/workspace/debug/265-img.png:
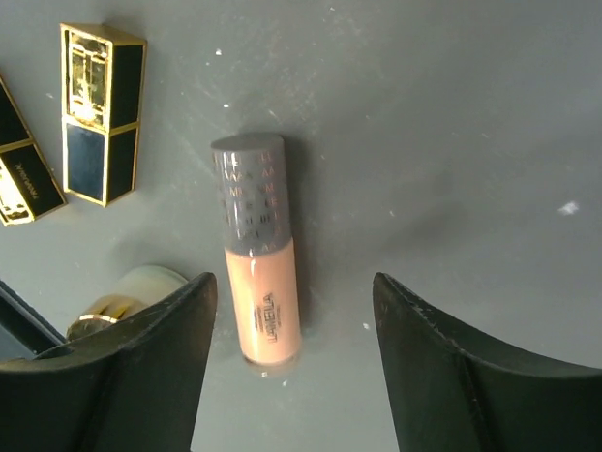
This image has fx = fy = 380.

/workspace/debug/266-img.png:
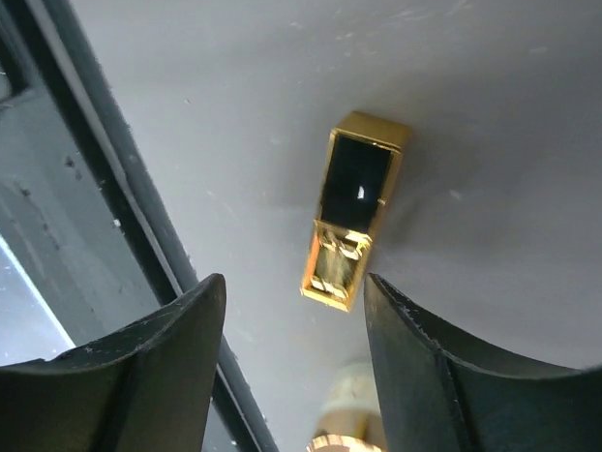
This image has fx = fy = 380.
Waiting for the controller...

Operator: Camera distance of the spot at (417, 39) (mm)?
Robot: 120 millimetres
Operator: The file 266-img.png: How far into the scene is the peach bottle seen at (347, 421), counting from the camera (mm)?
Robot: 172 millimetres
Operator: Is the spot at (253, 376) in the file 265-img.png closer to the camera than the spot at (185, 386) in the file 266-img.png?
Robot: no
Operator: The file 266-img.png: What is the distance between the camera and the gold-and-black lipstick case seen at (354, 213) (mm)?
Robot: 135 millimetres
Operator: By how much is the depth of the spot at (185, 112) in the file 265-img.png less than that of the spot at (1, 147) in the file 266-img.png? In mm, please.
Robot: 48 millimetres
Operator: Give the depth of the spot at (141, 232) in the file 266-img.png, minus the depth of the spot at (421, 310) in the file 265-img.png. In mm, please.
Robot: 120 millimetres
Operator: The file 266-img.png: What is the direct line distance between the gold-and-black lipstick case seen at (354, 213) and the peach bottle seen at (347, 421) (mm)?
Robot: 101 millimetres
